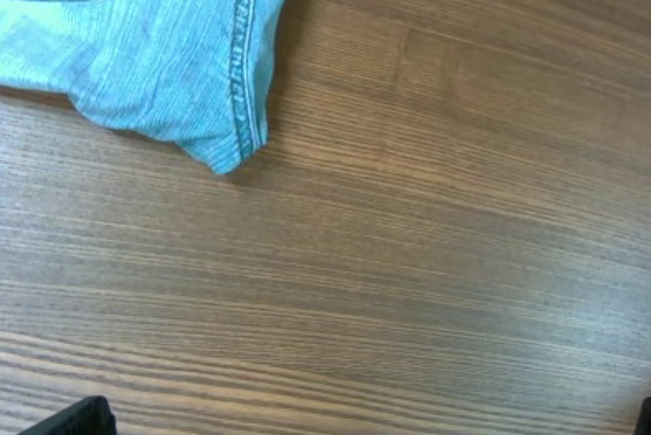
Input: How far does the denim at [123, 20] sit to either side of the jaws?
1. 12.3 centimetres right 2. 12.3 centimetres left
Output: 2
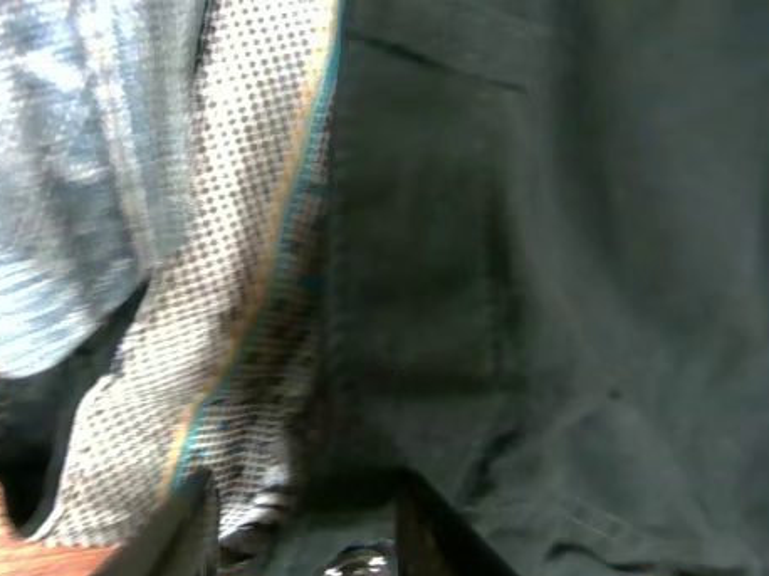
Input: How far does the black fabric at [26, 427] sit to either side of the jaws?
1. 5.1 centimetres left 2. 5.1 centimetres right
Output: 1
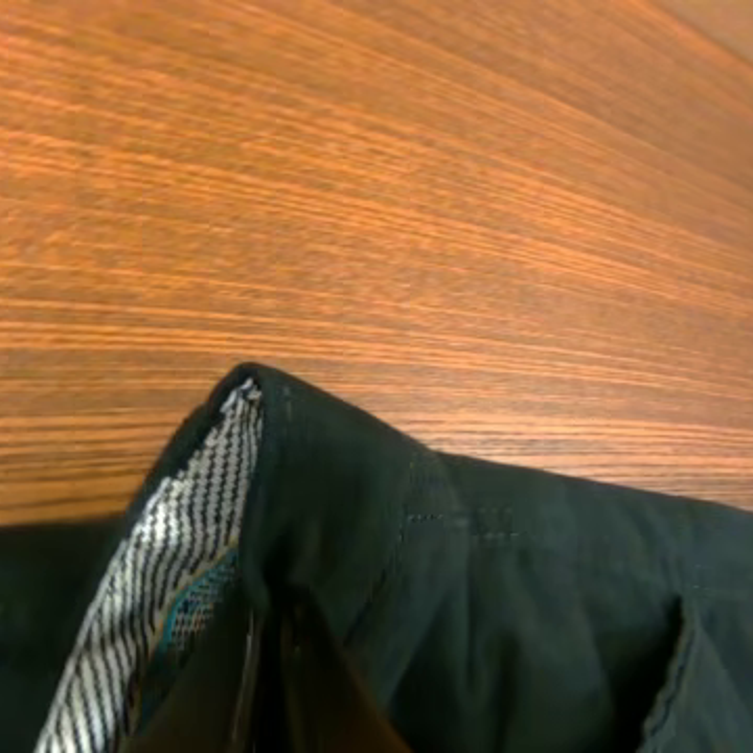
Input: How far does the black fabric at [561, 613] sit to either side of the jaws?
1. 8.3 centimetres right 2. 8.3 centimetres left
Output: 1
